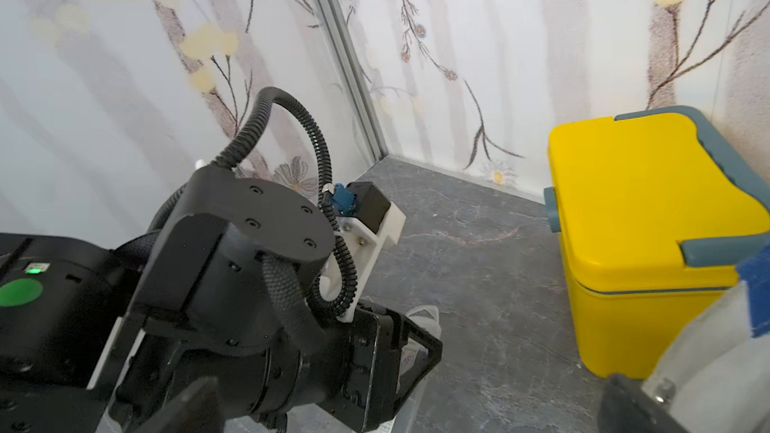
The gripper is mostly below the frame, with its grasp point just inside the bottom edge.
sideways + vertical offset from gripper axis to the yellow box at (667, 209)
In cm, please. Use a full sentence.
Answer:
It's 21.7 centimetres to the right and 6.8 centimetres down in the gripper's frame.
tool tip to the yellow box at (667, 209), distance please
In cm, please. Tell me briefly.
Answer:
The fingertips are 31.1 centimetres from the yellow box.
